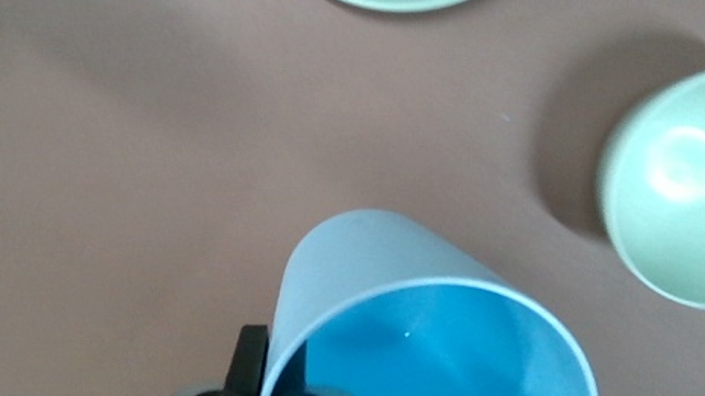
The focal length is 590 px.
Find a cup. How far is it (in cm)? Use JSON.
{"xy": [692, 176], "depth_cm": 35.4}
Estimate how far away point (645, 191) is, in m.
0.356
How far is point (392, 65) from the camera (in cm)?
36.1
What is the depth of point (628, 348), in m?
0.391
